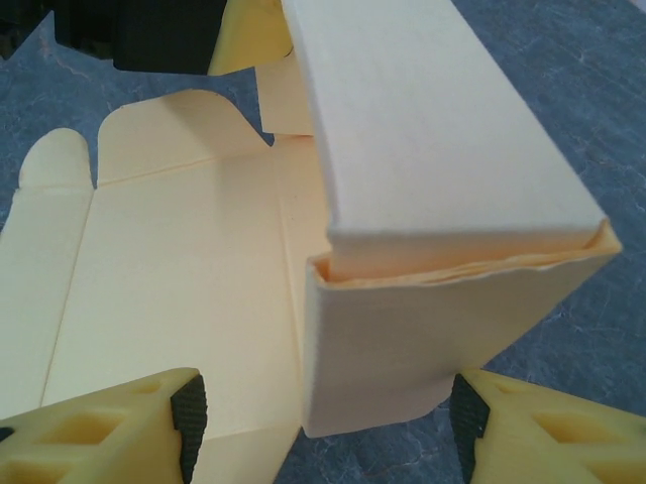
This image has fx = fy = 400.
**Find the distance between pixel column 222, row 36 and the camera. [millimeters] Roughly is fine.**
144 millimeters.

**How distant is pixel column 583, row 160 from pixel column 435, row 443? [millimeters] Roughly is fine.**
239 millimeters.

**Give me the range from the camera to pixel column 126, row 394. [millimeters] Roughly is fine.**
76 millimeters.

